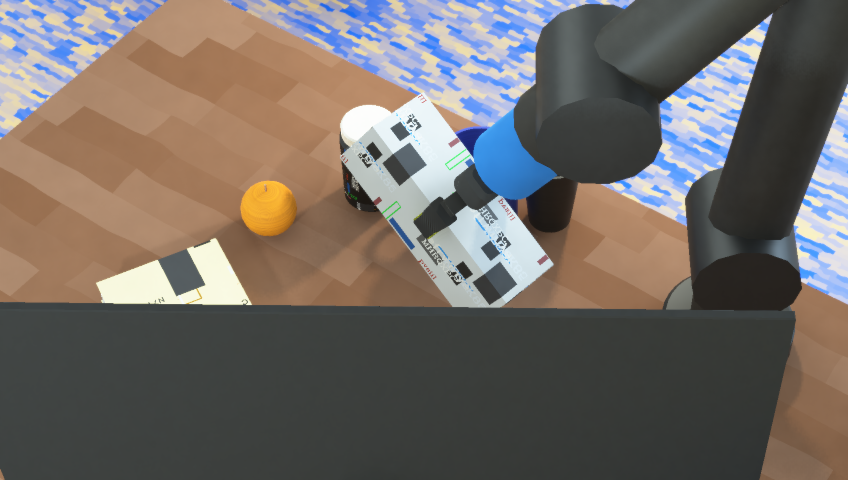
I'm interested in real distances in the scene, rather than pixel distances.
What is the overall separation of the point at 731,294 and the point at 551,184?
260 mm

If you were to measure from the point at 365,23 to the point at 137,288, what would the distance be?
173.5 centimetres

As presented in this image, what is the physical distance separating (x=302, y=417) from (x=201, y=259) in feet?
1.91

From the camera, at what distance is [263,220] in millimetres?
1808

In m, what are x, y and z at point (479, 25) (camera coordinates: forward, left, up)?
(3.401, -0.114, 0.439)

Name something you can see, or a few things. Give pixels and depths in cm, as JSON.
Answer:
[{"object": "box", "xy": [426, 172], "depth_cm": 156.4}]

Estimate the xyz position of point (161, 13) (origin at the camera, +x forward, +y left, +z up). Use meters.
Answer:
(2.095, 0.331, 0.286)

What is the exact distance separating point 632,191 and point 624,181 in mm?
29

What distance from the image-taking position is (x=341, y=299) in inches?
70.27

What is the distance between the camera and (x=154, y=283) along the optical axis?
1.77 m

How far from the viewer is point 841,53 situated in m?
1.38

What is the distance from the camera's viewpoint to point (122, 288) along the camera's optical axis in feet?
5.79

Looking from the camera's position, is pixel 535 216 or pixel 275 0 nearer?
pixel 535 216

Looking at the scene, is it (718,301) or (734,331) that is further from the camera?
(718,301)

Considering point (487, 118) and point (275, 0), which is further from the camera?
point (275, 0)

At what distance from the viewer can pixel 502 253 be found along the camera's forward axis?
5.157 feet

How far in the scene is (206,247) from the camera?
1.80 m

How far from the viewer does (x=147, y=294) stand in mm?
1757
